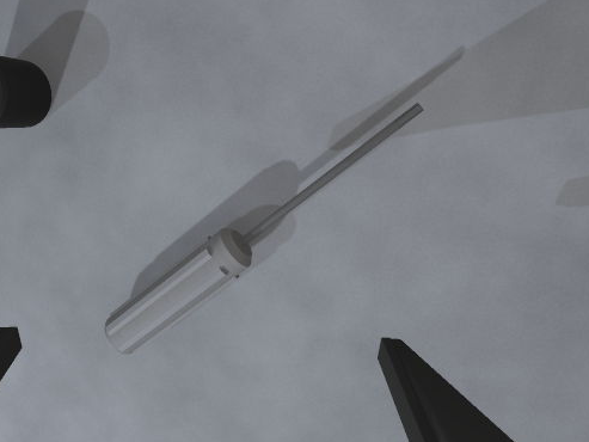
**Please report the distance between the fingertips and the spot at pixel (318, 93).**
101 mm.

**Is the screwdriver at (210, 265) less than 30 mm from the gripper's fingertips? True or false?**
False.

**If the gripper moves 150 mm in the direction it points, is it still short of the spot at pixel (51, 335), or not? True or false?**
False.

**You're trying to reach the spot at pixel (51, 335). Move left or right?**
Left.

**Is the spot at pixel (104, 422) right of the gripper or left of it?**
Left.

